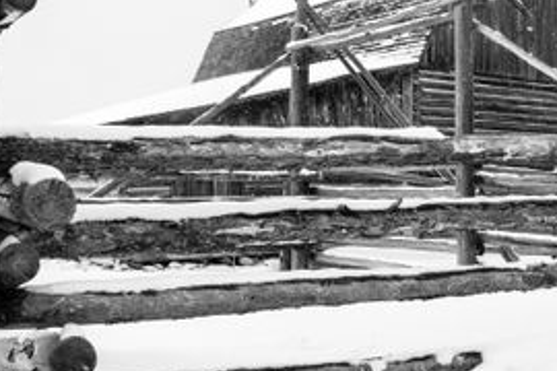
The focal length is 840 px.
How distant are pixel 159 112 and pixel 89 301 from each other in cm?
1725

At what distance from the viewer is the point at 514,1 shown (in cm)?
849

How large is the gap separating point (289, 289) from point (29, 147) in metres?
1.15

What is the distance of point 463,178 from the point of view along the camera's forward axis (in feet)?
22.7

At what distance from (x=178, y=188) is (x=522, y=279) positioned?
1395cm

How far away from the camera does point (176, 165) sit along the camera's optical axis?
3451mm

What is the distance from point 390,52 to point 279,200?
13041 mm

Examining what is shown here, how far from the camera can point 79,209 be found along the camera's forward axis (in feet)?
10.8

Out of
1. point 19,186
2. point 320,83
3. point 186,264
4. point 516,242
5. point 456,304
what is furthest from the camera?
point 320,83

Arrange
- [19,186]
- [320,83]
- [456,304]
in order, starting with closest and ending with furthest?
1. [19,186]
2. [456,304]
3. [320,83]

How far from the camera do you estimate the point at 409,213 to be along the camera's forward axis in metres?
3.72

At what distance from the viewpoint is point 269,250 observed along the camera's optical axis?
29.7 feet

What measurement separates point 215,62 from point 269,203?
2074 cm

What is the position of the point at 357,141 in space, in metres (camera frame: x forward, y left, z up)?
(3.81, -0.36, 0.20)

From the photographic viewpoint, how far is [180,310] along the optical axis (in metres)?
3.31

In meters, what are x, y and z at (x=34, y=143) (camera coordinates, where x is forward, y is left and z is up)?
(3.11, 0.87, 0.15)

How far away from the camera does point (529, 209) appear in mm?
4030

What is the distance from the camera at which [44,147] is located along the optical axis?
313 centimetres

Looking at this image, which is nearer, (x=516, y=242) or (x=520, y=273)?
(x=520, y=273)

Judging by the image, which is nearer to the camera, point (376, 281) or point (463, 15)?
point (376, 281)

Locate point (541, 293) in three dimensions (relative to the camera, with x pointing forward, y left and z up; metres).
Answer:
(5.09, -1.64, -0.68)

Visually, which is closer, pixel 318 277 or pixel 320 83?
pixel 318 277

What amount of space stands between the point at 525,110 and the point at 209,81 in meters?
9.19
